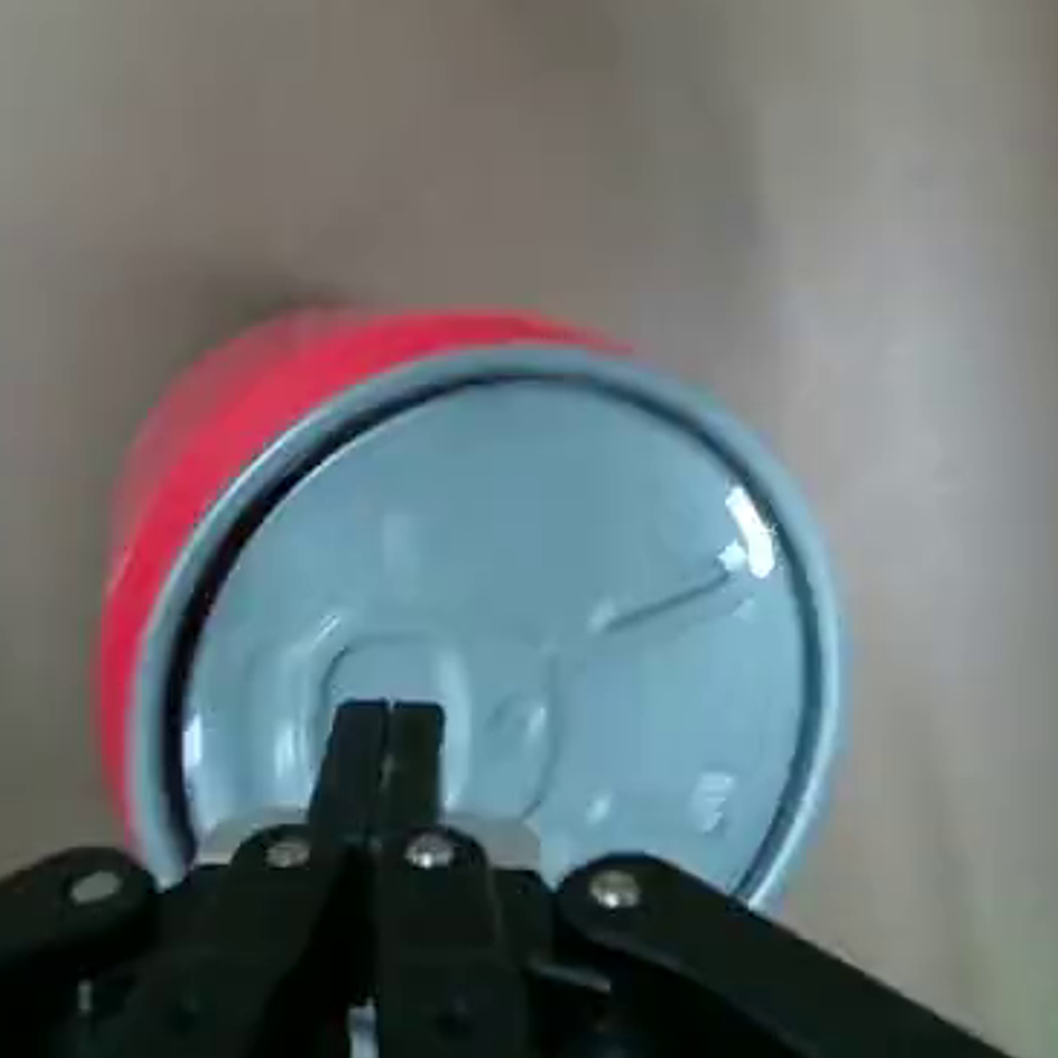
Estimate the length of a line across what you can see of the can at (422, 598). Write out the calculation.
Actual size ≈ 16.5 cm
Edge pixels: (108, 585), (836, 617)
Apparent size = √((836 − 108)² + (617 − 585)²) = 729 px
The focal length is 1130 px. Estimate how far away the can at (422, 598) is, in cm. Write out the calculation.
Distance from the camera = focal length × actual size ÷ apparent size = 1130 × 16.5 ÷ 729 = 25.6 cm
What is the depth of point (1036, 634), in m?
0.537
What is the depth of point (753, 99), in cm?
48.2
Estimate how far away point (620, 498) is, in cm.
24.5
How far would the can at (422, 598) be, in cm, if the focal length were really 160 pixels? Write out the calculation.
Distance from the camera = focal length × actual size ÷ apparent size = 160 × 16.5 ÷ 729 = 3.6 cm
